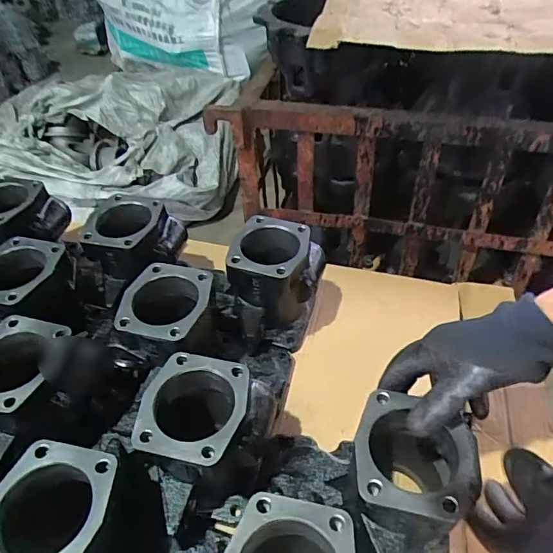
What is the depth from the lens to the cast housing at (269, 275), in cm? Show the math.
Opposite edges: (256, 215), (256, 350)
Physical size across the line of sight ≈ 17.3 cm
Size in the image = 350 - 215 = 135 px
Focal length ≈ 470 px
Distance = focal length * physical size / size in the image = 470 * 17.3 / 135 = 60.2 cm
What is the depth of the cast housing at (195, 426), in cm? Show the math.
Opposite edges: (238, 363), (199, 494)
Physical size across the line of sight ≈ 13.3 cm
Size in the image = sqrt((238 - 199)^2 + (494 - 363)^2) = 137 px
Distance = focal length * physical size / size in the image = 470 * 13.3 / 137 = 45.6 cm
